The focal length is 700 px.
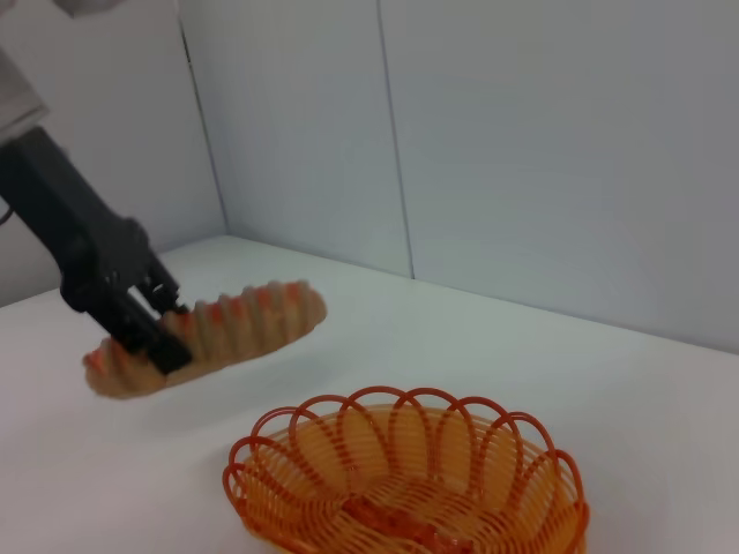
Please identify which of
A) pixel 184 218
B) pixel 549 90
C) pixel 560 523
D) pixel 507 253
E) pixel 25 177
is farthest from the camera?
pixel 184 218

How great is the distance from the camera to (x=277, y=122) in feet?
2.767

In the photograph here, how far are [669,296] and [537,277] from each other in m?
0.118

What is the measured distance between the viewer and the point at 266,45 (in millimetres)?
802

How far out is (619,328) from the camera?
1.847 ft

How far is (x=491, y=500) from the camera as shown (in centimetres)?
36.2

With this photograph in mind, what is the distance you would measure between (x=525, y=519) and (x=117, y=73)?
82.2 cm

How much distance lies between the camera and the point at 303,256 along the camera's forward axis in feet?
2.911

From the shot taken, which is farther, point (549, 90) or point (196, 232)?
point (196, 232)

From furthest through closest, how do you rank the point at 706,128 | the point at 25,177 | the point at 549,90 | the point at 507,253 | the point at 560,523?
the point at 507,253 → the point at 549,90 → the point at 706,128 → the point at 25,177 → the point at 560,523

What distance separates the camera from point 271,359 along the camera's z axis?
2.003 ft

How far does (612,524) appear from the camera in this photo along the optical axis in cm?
36.0

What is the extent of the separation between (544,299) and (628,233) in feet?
0.361

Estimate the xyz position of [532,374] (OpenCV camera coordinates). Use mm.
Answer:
(115, 71, 516)

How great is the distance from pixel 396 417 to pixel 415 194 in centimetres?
33.4

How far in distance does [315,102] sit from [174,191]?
340 millimetres

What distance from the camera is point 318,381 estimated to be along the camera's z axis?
0.557m

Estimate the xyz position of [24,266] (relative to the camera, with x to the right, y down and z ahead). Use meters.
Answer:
(-0.456, -0.016, 0.914)

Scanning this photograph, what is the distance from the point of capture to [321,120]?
76.9cm

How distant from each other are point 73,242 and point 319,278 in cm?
42.6

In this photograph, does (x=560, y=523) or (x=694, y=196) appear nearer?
(x=560, y=523)

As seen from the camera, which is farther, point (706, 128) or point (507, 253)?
point (507, 253)

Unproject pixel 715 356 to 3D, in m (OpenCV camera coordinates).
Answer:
(0.240, 0.055, 0.501)
